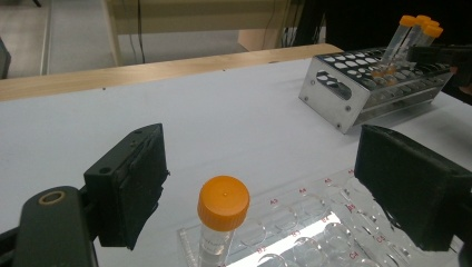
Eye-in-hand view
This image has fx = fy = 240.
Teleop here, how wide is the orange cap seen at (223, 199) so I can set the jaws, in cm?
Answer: 2.0 centimeters
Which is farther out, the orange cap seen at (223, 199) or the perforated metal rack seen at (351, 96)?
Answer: The perforated metal rack
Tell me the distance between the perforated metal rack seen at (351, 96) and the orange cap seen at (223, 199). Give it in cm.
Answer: 29.6 centimeters
